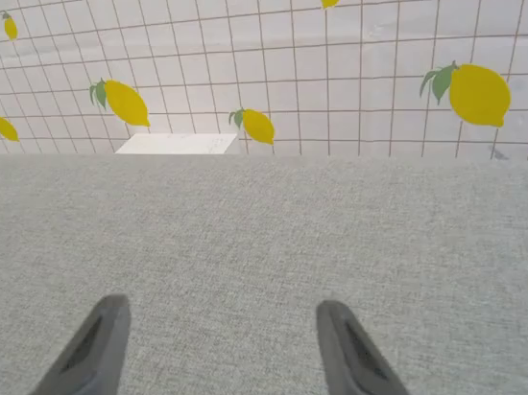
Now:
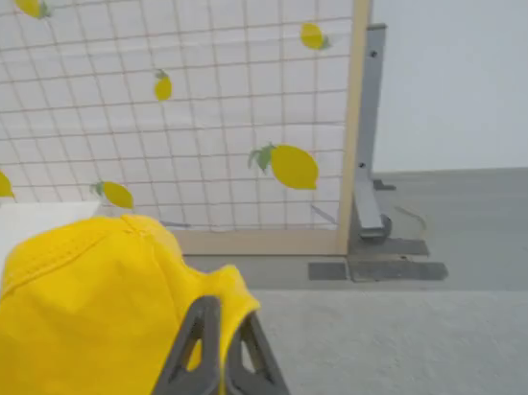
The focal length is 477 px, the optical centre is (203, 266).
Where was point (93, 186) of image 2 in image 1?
[233, 115]
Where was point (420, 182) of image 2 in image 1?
out of view
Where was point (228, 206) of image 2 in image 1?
[386, 144]
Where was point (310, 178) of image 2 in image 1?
[497, 111]
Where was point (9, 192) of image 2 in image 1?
[144, 120]
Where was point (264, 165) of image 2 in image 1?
[440, 91]
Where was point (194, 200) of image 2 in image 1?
[345, 135]
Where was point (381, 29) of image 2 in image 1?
out of view
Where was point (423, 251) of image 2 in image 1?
out of view
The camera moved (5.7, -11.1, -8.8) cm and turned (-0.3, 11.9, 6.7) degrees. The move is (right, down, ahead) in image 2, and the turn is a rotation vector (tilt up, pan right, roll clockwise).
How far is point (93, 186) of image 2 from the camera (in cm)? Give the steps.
Match in image 1: (233, 115)
Lens distortion: small
With the camera's turn undone = (233, 115) rotated by (0.3, -11.9, -6.7) degrees = (115, 114)
Disparity in y = 114 - 186 = -72 px
Pixels from centre = 114 - 266 = -152 px
Depth = (focal length * move down - pixels from centre * move ahead) / disparity = (477 * (-11.1) - (-152) * (-8.8)) / (-72) = (-5294.7 - 1337.6) / (-72) = -6632.3 / (-72) = 92.1 cm
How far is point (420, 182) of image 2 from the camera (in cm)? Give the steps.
Match in image 1: out of view, so can't triangulate
Depth by eye: about 100.3 cm
